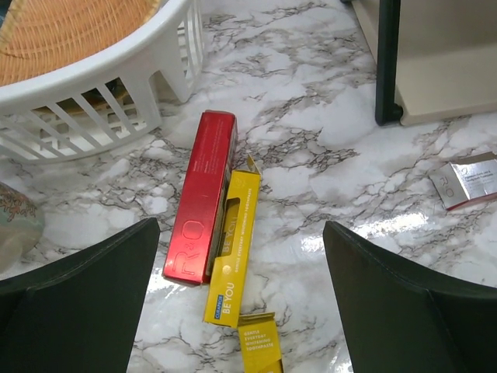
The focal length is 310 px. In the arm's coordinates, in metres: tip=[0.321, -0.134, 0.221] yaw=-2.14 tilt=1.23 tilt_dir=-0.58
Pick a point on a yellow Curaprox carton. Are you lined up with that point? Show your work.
Yellow Curaprox carton: pixel (223, 306)
Going straight down, the gripper lands at: (240, 267)
Error right in the picture ≈ -0.016 m
Error up in the picture ≈ -0.036 m
Picture right, in the arm's axes = (cos(yaw), sin(yaw)) = (cos(-2.14), sin(-2.14)) = (-0.539, -0.842)
Picture up, in the arm's axes = (-sin(yaw), cos(yaw)) = (0.842, -0.539)
Move = error right · picture right + error up · picture up = -0.016 · (-0.539, -0.842) + (-0.036) · (0.842, -0.539) = (-0.022, 0.033) m
Target = tip + move = (0.321, -0.134) + (-0.022, 0.033) = (0.299, -0.101) m
Length of the move = √((-0.022)² + 0.033²) = 0.040 m
Lined up (within 0.02 m)? 0.040 ≥ 0.02, so no
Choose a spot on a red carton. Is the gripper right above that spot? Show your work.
Red carton: pixel (197, 228)
Going straight down, the gripper lands at: (240, 267)
Error right in the picture ≈ -0.043 m
Error up in the picture ≈ 0.037 m
Picture right, in the arm's axes = (cos(yaw), sin(yaw)) = (cos(-2.14), sin(-2.14)) = (-0.539, -0.842)
Picture up, in the arm's axes = (-sin(yaw), cos(yaw)) = (0.842, -0.539)
Move = error right · picture right + error up · picture up = -0.043 · (-0.539, -0.842) + 0.037 · (0.842, -0.539) = (0.054, 0.016) m
Target = tip + move = (0.321, -0.134) + (0.054, 0.016) = (0.375, -0.118) m
Length of the move = √(0.054² + 0.016²) = 0.056 m
Lined up (within 0.02 m)? 0.056 ≥ 0.02, so no
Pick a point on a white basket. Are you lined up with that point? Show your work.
White basket: pixel (166, 47)
Going straight down, the gripper lands at: (240, 267)
Error right in the picture ≈ -0.069 m
Error up in the picture ≈ 0.192 m
Picture right, in the arm's axes = (cos(yaw), sin(yaw)) = (cos(-2.14), sin(-2.14)) = (-0.539, -0.842)
Picture up, in the arm's axes = (-sin(yaw), cos(yaw)) = (0.842, -0.539)
Move = error right · picture right + error up · picture up = -0.069 · (-0.539, -0.842) + 0.192 · (0.842, -0.539) = (0.199, -0.045) m
Target = tip + move = (0.321, -0.134) + (0.199, -0.045) = (0.520, -0.179) m
Length of the move = √(0.199² + (-0.045)²) = 0.204 m
Lined up (within 0.02 m)? 0.204 ≥ 0.02, so no
